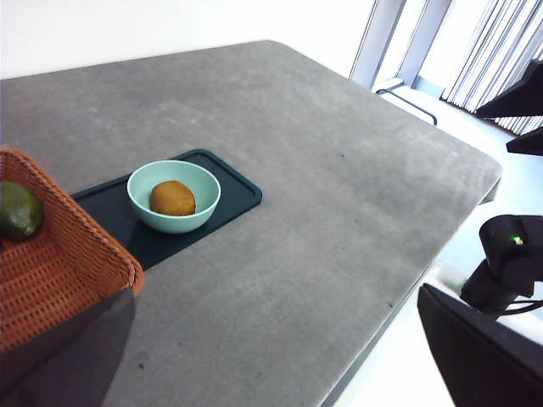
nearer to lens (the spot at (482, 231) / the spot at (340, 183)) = the spot at (482, 231)
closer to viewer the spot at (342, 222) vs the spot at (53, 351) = the spot at (53, 351)
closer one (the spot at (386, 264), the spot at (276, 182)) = the spot at (386, 264)
